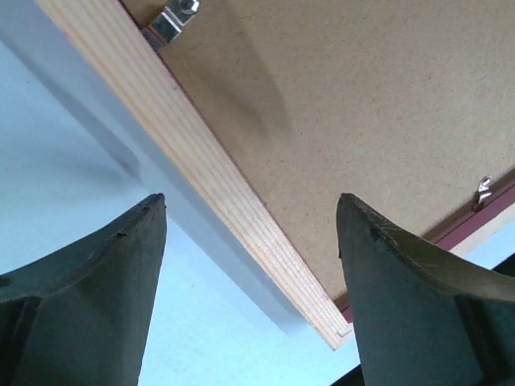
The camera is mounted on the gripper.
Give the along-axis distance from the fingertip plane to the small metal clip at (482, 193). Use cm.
The forward distance from the fingertips along the tool axis to the small metal clip at (482, 193) is 4.9 cm.
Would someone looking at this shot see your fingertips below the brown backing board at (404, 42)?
Yes.
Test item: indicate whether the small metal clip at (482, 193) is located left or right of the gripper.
To reach the small metal clip at (482, 193), the hand has to go right.
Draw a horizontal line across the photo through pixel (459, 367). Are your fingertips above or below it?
The fingertips appear above pixel (459, 367) in the photo.
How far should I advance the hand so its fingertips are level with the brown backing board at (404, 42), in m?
Along the tool axis, the brown backing board at (404, 42) sits beyond the tool tip by 0.058 m.
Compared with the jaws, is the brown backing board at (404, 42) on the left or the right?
The brown backing board at (404, 42) lies to the gripper's right.
